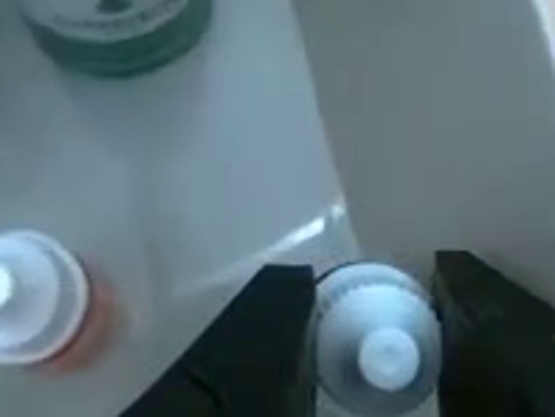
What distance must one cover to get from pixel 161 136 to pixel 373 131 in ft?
0.13

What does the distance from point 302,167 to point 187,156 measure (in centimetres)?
2.0

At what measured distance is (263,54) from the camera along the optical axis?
164mm

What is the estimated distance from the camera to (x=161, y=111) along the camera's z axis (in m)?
0.16

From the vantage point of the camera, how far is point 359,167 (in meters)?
0.15

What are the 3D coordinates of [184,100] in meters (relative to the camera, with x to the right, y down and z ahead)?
(-0.016, -0.019, 0.162)

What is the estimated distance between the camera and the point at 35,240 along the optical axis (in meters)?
0.12

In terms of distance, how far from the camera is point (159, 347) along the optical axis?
0.16m

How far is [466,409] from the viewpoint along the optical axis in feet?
0.29

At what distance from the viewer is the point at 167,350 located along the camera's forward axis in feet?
0.51

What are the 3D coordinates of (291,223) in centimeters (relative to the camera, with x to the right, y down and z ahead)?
(0.2, 0.2, 16.1)

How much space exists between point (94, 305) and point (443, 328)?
0.06 m

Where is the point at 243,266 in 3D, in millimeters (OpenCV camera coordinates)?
(-6, 10, 159)

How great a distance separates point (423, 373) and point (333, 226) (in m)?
0.07

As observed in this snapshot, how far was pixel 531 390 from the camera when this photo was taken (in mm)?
74

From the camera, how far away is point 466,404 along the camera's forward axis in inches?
3.53
